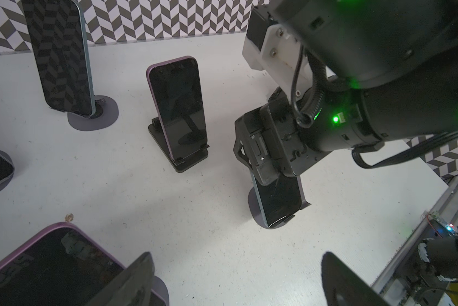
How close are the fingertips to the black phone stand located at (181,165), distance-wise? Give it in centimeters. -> ~26.6 cm
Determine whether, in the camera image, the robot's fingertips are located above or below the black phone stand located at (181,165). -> below
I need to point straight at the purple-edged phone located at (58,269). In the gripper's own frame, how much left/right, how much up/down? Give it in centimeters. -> 11.9 cm left and 3.4 cm down
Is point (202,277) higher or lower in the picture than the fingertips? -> lower
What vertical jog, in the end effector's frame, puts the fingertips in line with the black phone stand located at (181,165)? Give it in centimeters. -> 8.1 cm down
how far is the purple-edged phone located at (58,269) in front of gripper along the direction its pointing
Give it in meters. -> ~0.021 m
